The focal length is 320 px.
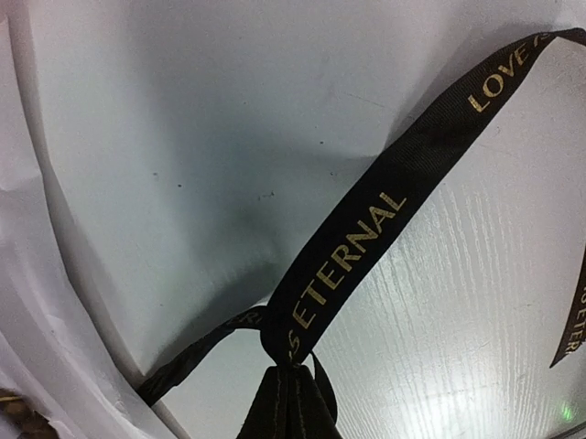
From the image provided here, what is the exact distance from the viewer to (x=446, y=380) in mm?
152

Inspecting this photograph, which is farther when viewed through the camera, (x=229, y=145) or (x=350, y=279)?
(x=229, y=145)

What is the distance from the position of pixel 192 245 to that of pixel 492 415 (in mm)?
229

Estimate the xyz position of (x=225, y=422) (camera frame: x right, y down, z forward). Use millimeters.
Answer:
(-46, 152, 201)

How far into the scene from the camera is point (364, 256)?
105mm

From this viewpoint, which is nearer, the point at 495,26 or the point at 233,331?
the point at 495,26

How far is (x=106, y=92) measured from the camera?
0.408ft

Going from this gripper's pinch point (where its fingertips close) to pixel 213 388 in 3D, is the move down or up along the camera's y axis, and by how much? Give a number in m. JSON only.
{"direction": "down", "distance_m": 0.060}

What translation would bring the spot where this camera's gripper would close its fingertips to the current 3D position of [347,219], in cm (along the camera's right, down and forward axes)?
(1.9, -5.2, 1.5)

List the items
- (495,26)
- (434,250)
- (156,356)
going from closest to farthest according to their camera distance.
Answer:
(495,26), (434,250), (156,356)

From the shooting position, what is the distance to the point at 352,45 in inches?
4.04

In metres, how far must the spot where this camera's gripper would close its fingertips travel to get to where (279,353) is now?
0.01

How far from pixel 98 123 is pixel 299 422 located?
0.15 metres

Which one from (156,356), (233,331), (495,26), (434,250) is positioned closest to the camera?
(495,26)

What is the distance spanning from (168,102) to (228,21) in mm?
42

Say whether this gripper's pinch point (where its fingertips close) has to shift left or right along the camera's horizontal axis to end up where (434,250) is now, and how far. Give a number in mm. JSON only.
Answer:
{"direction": "right", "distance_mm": 62}

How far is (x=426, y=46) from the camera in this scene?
0.319 ft

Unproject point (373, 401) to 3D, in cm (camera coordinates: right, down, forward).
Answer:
(5.3, 11.1, 16.7)

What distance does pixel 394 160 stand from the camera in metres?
0.11

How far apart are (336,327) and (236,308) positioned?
0.167ft

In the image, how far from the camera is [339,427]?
182mm

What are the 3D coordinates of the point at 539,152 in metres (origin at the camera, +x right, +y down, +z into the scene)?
(0.107, -0.029, 0.101)

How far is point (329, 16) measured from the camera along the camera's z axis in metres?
0.10

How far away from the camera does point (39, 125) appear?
137mm

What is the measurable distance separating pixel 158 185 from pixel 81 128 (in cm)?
5.5

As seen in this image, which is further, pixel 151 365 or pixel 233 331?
pixel 151 365

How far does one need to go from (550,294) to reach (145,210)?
21.3 cm
